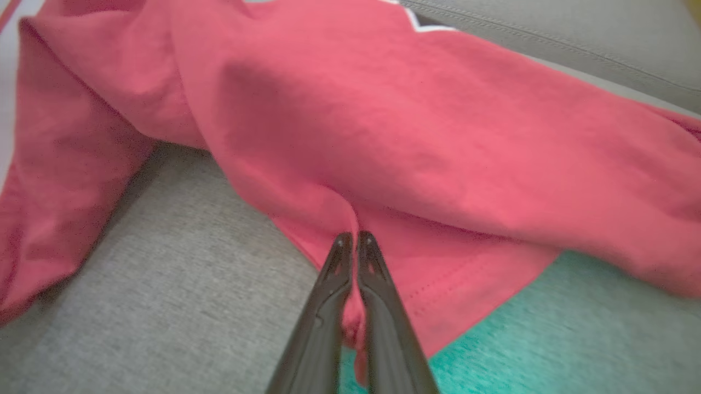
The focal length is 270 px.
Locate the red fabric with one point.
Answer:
(438, 137)

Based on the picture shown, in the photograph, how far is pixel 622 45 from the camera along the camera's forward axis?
0.296m

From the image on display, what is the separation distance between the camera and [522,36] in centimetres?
31.7

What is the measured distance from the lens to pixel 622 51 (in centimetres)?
29.6
